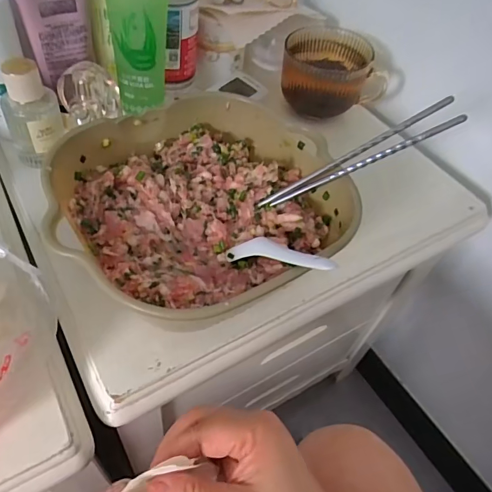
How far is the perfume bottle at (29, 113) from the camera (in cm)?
42.6
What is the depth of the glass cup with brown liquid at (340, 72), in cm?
52.4
